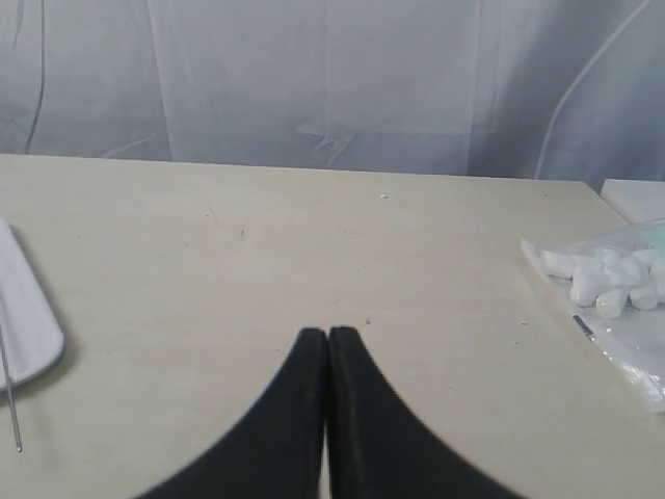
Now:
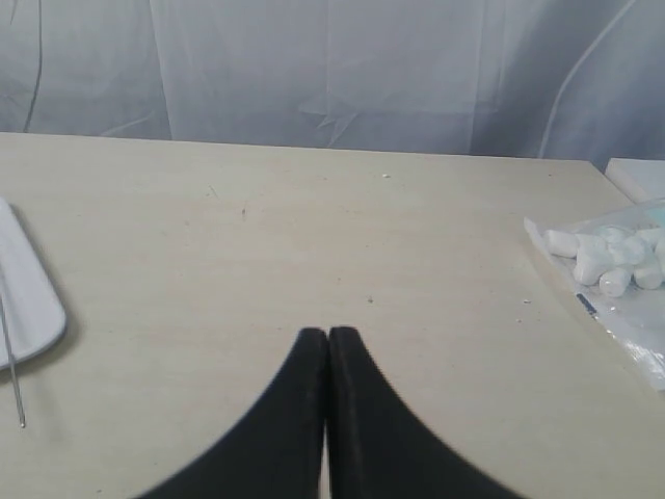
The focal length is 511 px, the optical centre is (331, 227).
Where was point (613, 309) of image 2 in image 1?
[609, 330]
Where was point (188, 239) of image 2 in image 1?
[187, 260]
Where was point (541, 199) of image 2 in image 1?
[538, 219]
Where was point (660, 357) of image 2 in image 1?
[656, 379]
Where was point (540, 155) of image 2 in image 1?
[537, 176]
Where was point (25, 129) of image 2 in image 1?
[26, 150]
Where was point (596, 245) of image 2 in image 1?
[592, 266]
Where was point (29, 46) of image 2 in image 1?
[32, 68]
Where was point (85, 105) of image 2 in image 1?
[87, 126]
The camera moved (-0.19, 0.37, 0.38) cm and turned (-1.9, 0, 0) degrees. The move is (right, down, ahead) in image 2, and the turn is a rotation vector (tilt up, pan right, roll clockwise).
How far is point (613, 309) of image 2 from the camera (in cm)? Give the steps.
In image 1: (609, 330)
Lens distortion: small
Corrected for the turn = (609, 330) rotated by (1.9, 0, 0) degrees = (607, 312)
Shift in x = 607 - 613 = -6 px, too small to triangulate
Depth by eye: about 41.2 cm
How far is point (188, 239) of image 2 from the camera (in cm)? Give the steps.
In image 1: (187, 260)
Lens distortion: small
Corrected for the turn = (187, 260) rotated by (1.9, 0, 0) degrees = (187, 243)
Shift in y = 243 - 239 = 4 px, too small to triangulate
Depth by eye: about 48.6 cm
